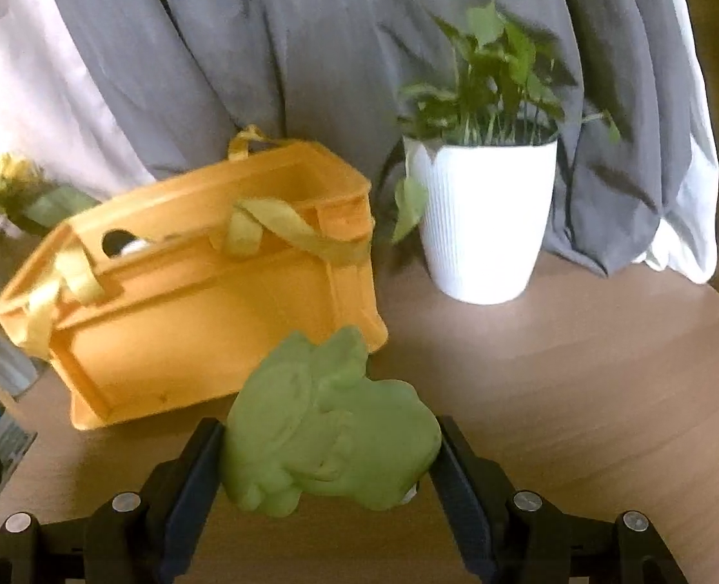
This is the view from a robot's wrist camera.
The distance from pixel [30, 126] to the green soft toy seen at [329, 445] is 469mm.
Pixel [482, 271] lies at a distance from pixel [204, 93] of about 324mm.
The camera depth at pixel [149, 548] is 56mm.
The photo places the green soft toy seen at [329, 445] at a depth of 87mm.
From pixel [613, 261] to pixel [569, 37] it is 237mm.
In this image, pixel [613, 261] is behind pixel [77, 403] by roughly 100mm.
